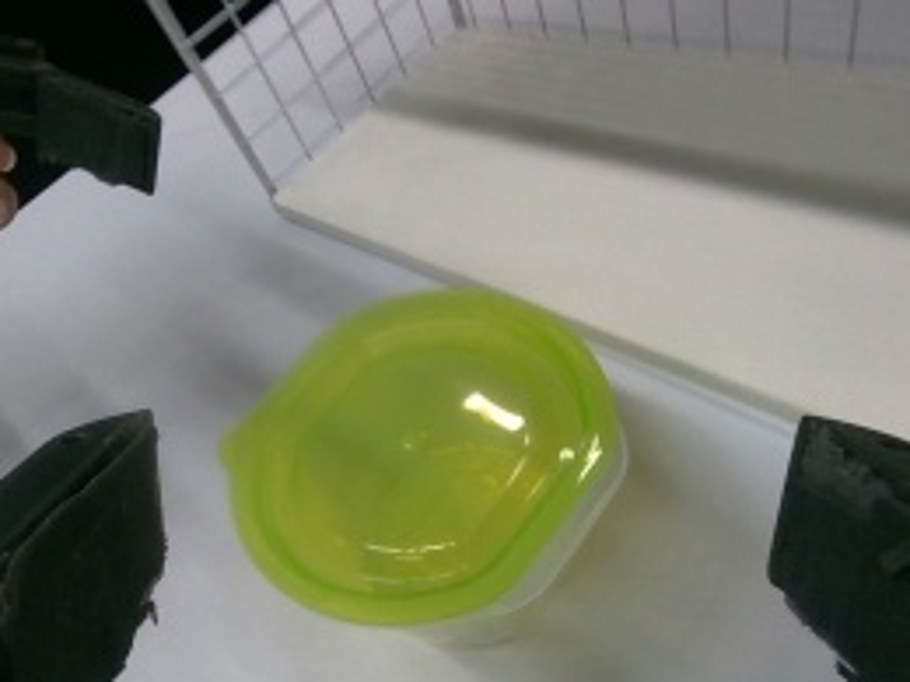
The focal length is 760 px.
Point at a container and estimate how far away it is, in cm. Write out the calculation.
Position in the image: (421, 459)
Edges: (303, 604), (561, 323)
Span in the image = sqrt((561 - 303)^2 + (604 - 323)^2) = 381 px
True span ≈ 10.0 cm
Distance = focal length * true span / span in the image = 760 * 10.0 / 381 = 19.9 cm
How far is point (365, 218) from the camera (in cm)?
35.4
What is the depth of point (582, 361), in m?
0.198
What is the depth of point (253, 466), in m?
0.215
